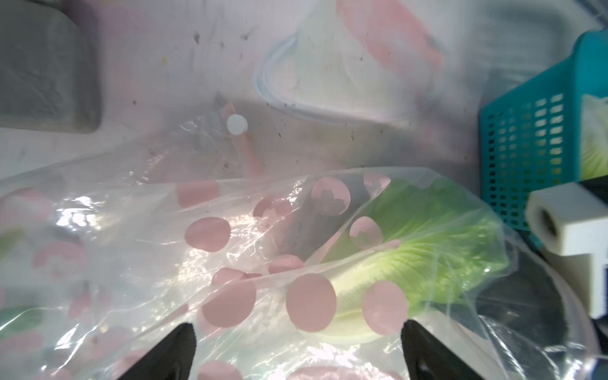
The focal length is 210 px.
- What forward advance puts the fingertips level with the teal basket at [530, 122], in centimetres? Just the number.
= 20.3
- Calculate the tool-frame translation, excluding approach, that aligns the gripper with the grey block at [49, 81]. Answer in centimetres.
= left by 15.0, up by 9.2
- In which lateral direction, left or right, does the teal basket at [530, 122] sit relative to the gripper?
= right
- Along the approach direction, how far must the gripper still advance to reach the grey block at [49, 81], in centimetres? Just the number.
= 8.5
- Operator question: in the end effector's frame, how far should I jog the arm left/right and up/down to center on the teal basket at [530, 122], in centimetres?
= right by 27.7, up by 5.5
